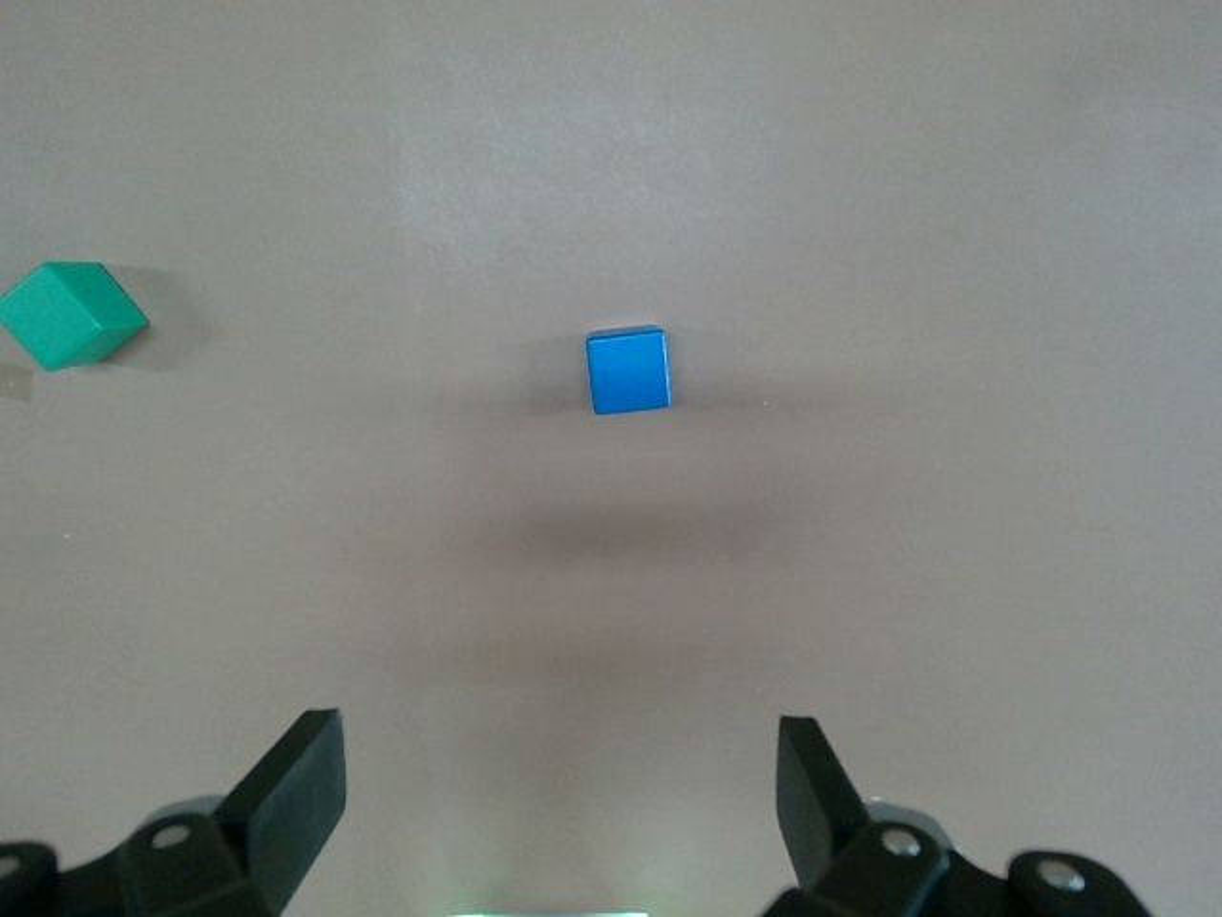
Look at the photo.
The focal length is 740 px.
Find the distance between the blue block located at [631, 371] and the camera. In inches, please.
18.5 inches
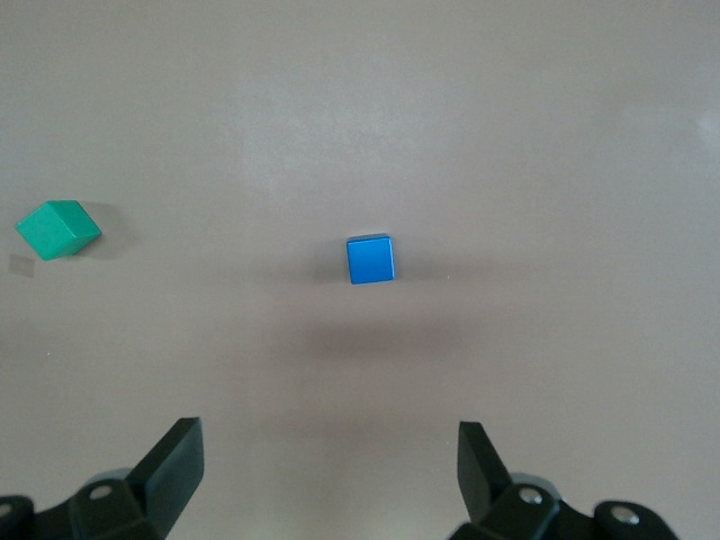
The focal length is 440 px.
Find the distance between the blue block located at [371, 264] and the camera. In inches, please.
19.4 inches
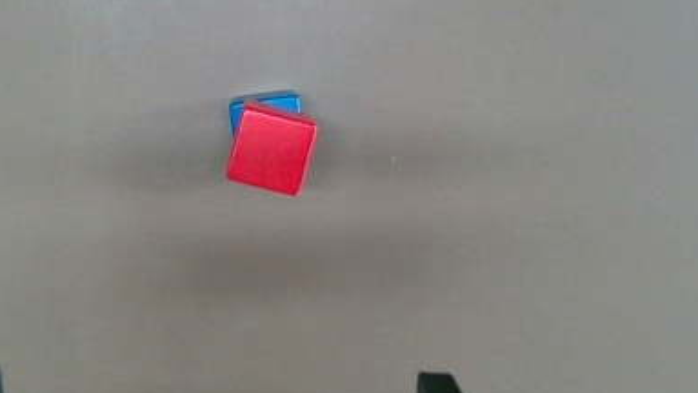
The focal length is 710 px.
Find the distance between the blue block located at [288, 100] and the camera. In inches, please.
19.5 inches
